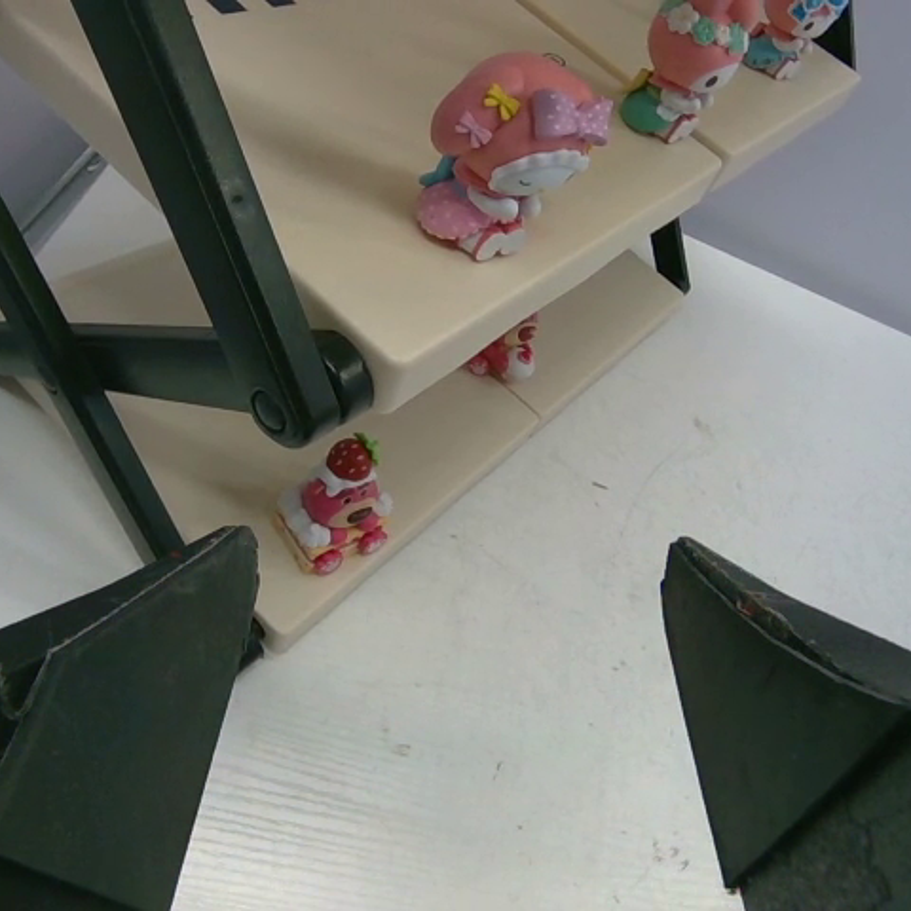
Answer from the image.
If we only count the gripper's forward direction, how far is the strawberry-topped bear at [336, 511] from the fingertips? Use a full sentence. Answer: In the gripper's forward direction, the gap from the tips to the strawberry-topped bear at [336, 511] measures 12.4 centimetres.
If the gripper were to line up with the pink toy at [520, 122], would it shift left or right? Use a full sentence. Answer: To grasp the pink toy at [520, 122], the jaws have to slide right.
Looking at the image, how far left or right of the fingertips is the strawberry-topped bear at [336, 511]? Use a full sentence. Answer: Compared with the fingertips, the strawberry-topped bear at [336, 511] sits off to the side by 6.6 centimetres to the left.
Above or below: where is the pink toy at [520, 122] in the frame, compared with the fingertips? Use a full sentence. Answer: The pink toy at [520, 122] appears above the fingertips in the frame.
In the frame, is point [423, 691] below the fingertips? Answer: Yes.
